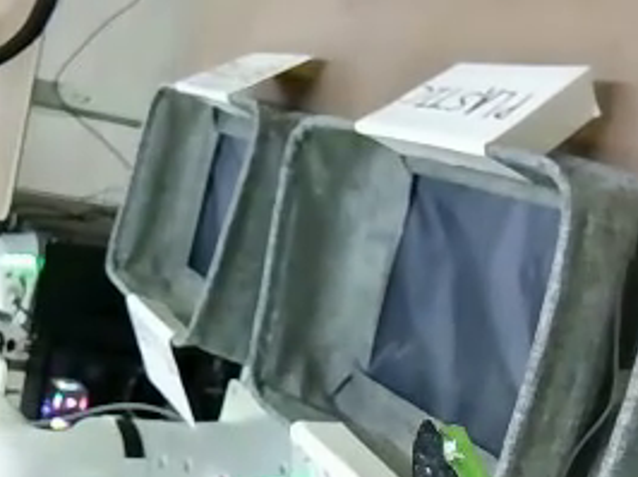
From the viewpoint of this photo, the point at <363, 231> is 0.677 m away.
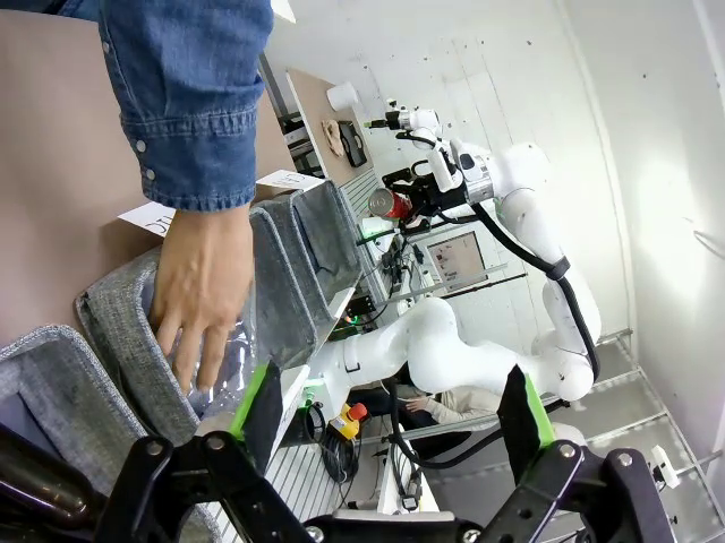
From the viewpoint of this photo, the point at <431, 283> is 2.810 m away.
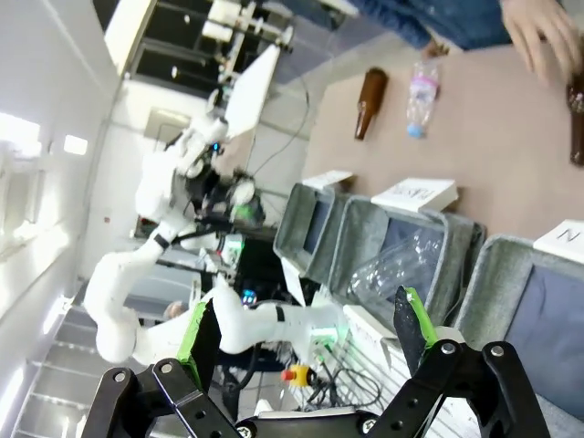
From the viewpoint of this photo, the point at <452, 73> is 0.578 m away.
